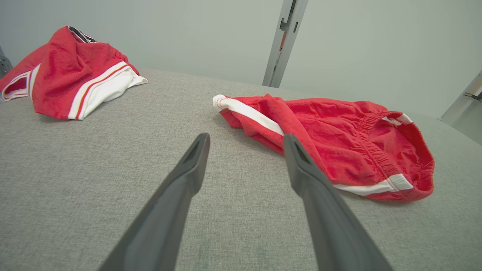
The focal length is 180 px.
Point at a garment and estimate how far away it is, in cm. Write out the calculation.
Pixel: (331, 139)
Edge pixels: (213, 98), (433, 171)
Size in pixels = √((433 - 213)² + (171 - 98)²) = 232 px
True size ≈ 32.1 cm
Distance from the camera = focal length × true size / size in pixels = 180 × 32.1 / 232 = 24.9 cm
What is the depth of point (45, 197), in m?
0.157
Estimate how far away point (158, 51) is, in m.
0.653
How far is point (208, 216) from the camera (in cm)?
17.3
